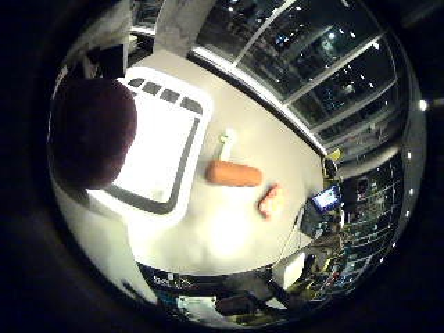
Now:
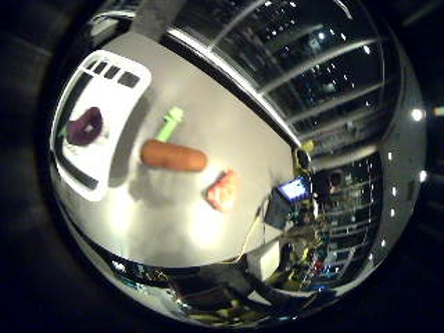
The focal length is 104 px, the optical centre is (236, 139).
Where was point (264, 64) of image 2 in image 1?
[283, 74]
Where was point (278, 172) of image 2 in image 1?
[310, 183]
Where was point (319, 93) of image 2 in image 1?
[340, 97]
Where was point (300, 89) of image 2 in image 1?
[321, 95]
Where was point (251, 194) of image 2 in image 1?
[291, 205]
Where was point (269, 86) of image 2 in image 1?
[292, 96]
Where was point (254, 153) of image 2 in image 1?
[292, 166]
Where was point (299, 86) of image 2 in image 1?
[319, 93]
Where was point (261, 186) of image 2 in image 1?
[298, 197]
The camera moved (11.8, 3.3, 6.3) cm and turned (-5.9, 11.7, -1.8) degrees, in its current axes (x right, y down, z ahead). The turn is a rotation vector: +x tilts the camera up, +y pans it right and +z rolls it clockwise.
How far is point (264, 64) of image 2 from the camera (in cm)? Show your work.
Match in image 1: (283, 74)
Lens distortion: too large to triangulate
Depth by eye ≈ 171.6 cm
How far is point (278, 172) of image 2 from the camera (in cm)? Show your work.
Match in image 1: (310, 183)
Lens distortion: too large to triangulate
Depth by eye ≈ 82.6 cm
